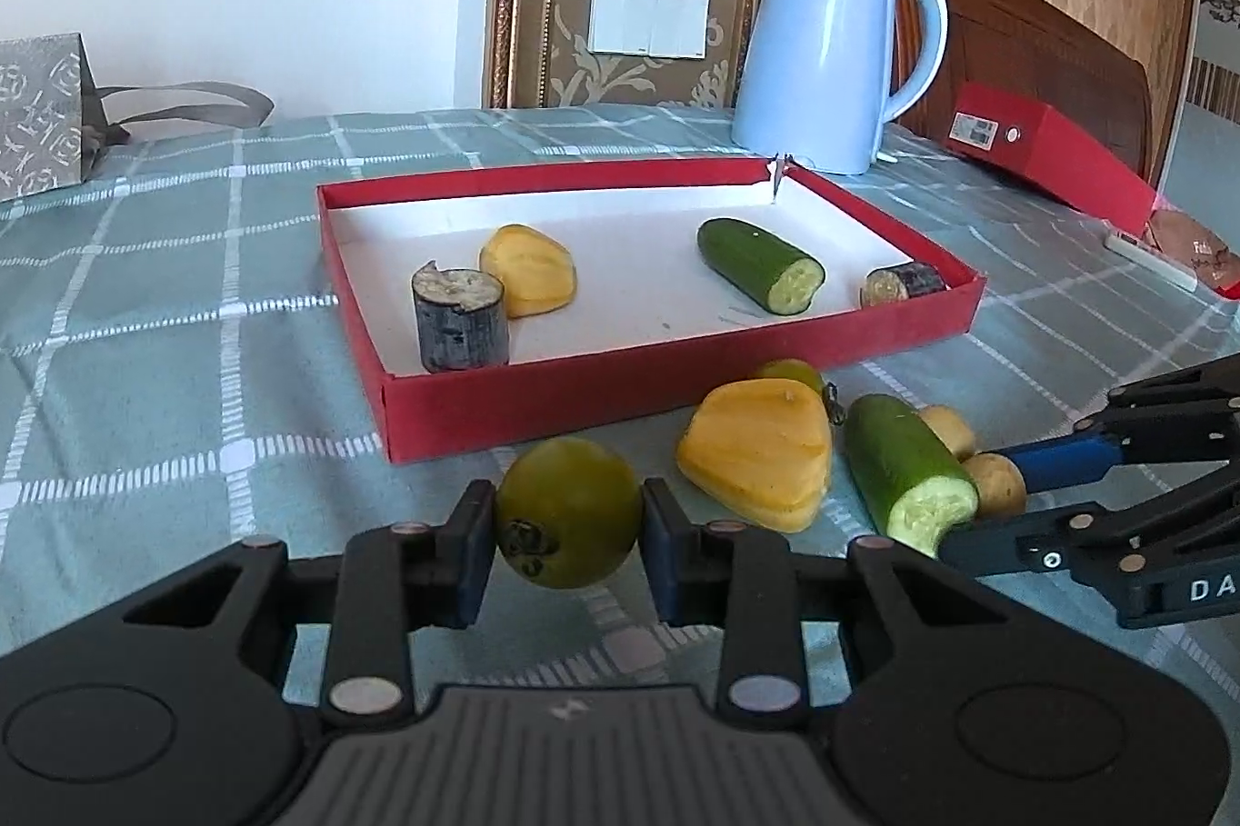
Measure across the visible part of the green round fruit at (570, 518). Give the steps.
Real size ≈ 3.2 cm
Edge pixels: (570, 438), (570, 590)
Size in the image = 590 − 438 = 152 px
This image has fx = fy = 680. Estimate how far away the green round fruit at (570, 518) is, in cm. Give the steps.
Distance from the camera = focal length × real size ÷ size in the image = 680 × 3.2 ÷ 152 = 14.3 cm
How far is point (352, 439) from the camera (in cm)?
22.0
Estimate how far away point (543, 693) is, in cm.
6.1
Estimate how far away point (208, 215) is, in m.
0.381
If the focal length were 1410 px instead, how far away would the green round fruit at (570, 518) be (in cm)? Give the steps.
Distance from the camera = focal length × real size ÷ size in the image = 1410 × 3.2 ÷ 152 = 29.7 cm
